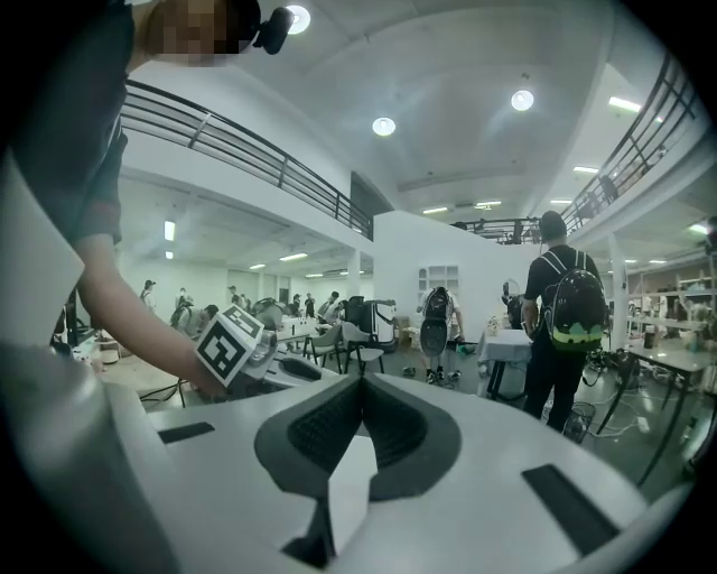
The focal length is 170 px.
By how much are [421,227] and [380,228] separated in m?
1.684

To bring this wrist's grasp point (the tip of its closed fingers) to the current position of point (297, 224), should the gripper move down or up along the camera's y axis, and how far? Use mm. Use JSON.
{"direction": "up", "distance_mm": 1701}

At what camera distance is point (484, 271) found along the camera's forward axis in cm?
479.4

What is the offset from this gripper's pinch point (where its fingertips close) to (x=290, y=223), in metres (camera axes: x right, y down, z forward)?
(-1.809, -1.722, 4.029)

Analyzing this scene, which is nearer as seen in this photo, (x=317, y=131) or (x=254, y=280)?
(x=317, y=131)

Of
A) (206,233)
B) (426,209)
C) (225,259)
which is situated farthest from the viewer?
(426,209)

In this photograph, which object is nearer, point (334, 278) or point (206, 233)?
point (206, 233)

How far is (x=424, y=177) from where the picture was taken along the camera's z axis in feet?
25.274

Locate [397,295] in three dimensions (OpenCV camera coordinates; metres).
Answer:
(1.375, 0.316, 6.064)

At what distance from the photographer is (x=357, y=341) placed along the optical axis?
3.126m

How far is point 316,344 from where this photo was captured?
3325 mm

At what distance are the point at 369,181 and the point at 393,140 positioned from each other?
81.55 inches

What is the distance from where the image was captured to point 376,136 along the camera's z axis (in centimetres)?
533.2

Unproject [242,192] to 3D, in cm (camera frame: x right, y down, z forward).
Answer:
(-253.4, -205.1, 295.5)

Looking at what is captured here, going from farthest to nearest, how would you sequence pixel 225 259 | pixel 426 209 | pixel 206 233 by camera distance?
1. pixel 426 209
2. pixel 225 259
3. pixel 206 233

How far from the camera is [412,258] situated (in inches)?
232.51

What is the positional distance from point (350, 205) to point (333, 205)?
37.60 inches

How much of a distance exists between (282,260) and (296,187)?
13.347ft

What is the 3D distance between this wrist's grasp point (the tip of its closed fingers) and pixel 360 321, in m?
4.651

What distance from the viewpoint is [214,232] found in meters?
4.586

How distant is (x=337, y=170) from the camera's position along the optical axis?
18.284 feet

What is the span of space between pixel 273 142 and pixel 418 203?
28.736 ft

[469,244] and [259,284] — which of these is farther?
[259,284]

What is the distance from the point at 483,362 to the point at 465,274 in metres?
4.159

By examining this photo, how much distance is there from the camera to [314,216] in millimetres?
4499

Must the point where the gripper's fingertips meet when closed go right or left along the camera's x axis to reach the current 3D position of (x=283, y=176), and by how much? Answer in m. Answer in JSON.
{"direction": "left", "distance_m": 1.993}

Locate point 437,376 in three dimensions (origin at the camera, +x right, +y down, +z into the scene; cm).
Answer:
(156.6, 179.5, 299.0)
